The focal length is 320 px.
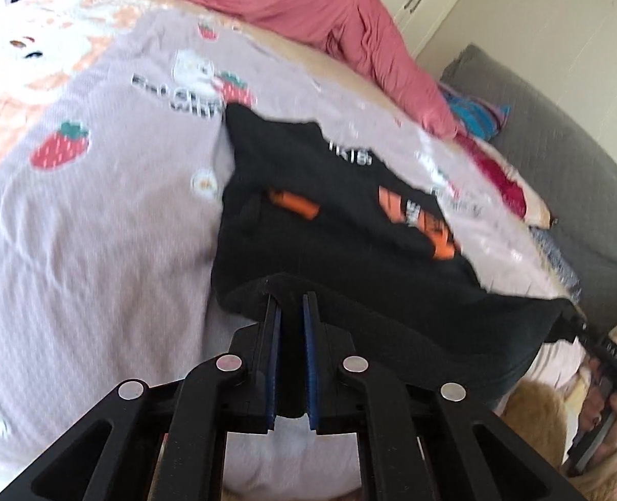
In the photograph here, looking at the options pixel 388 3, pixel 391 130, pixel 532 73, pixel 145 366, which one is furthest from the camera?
pixel 388 3

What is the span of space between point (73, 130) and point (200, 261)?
18.8 centimetres

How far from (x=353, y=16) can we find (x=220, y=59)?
0.917 m

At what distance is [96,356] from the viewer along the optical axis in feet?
0.462

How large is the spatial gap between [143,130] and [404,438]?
333 millimetres

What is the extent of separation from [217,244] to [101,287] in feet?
0.294

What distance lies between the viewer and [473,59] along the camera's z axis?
70.89 inches

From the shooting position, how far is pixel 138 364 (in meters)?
0.155

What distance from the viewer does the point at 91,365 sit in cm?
13.7

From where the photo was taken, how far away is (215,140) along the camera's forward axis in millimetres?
324

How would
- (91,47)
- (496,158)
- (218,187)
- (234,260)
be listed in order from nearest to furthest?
(234,260)
(218,187)
(91,47)
(496,158)

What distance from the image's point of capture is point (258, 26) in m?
0.963

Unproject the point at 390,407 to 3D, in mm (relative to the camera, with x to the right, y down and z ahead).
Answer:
(19, 35, 63)

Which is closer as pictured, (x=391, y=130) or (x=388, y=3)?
(x=391, y=130)

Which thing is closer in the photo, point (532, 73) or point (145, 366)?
point (145, 366)

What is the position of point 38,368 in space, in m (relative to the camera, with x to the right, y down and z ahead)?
(-0.147, 0.070, 0.117)

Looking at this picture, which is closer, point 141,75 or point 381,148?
point 141,75

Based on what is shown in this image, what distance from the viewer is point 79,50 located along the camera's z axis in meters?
0.299

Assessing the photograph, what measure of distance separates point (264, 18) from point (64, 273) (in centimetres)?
119.5

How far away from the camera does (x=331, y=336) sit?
0.093 metres

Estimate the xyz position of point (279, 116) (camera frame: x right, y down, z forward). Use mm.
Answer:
(-45, -210, 463)

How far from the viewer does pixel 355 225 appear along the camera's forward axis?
34.6 cm

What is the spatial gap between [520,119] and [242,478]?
207.2 centimetres
